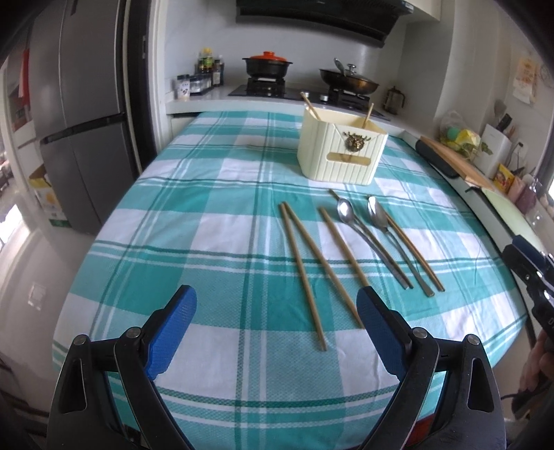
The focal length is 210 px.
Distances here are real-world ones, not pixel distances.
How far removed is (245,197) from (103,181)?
1005mm

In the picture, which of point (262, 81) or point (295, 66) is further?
point (295, 66)

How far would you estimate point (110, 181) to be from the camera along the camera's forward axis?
845 millimetres

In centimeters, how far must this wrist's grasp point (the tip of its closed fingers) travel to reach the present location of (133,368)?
9.6

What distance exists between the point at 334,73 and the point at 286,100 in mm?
306

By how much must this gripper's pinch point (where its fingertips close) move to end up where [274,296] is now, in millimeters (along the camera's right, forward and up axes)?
(-1, 103, -41)

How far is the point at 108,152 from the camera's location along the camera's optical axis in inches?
28.95

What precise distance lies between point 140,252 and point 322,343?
0.841 ft

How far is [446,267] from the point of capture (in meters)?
0.287

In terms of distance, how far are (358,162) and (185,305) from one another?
1.329 ft

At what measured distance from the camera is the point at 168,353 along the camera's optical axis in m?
0.072

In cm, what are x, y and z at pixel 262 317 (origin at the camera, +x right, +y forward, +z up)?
(-1.3, 21.3, -9.3)

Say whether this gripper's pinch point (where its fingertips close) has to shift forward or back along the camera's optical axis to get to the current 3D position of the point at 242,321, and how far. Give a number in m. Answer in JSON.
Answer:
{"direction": "forward", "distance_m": 0.077}

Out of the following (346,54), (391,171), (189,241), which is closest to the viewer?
(189,241)

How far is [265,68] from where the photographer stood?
2.629ft

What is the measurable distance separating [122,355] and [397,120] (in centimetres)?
127.5

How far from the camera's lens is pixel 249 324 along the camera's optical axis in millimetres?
206

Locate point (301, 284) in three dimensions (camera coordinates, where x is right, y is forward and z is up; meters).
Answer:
(0.031, 0.249, -0.066)

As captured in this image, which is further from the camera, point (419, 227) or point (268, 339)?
point (419, 227)

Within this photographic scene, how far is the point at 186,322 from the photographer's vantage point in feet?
0.314

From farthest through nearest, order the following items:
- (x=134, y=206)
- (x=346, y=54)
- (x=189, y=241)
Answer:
(x=346, y=54) → (x=134, y=206) → (x=189, y=241)

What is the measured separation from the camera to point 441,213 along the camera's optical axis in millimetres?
408

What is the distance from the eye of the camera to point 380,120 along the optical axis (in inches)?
30.69

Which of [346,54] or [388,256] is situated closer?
[388,256]

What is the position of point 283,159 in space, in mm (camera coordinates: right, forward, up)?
(20, 477, 161)

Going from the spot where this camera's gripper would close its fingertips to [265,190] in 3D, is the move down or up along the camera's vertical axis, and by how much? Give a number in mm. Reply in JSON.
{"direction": "up", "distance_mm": 103}

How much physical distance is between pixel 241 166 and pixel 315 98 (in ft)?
2.272
